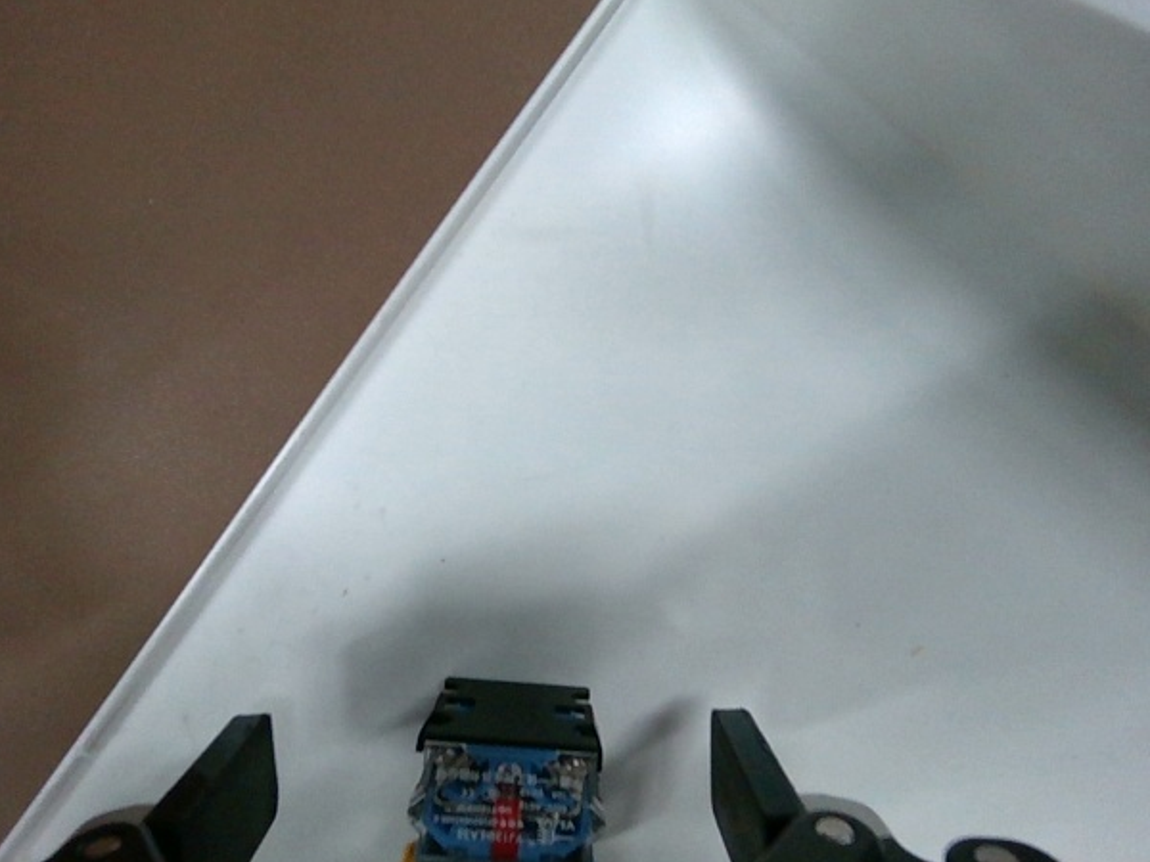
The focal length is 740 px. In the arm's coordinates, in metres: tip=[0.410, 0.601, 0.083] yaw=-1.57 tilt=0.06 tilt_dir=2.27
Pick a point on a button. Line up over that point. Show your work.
Button: at (508, 799)
Where the gripper would land: (492, 724)
Error right in the picture ≈ 0.005 m
Error up in the picture ≈ -0.010 m
Picture right, in the arm's axes = (cos(yaw), sin(yaw)) = (cos(-1.57), sin(-1.57)) = (0.001, -1.000)
Picture up, in the arm's axes = (-sin(yaw), cos(yaw)) = (1.000, 0.001)
Move = error right × picture right + error up × picture up = 0.005 × (0.001, -1.000) + (-0.010) × (1.000, 0.001) = (-0.010, -0.005) m
Target = tip + move = (0.410, 0.601) + (-0.010, -0.005) = (0.400, 0.596) m
Length of the move = √((-0.010)² + (-0.005)²) = 0.011 m
Lined up already (within 0.02 m)? 0.011 < 0.02, so yes
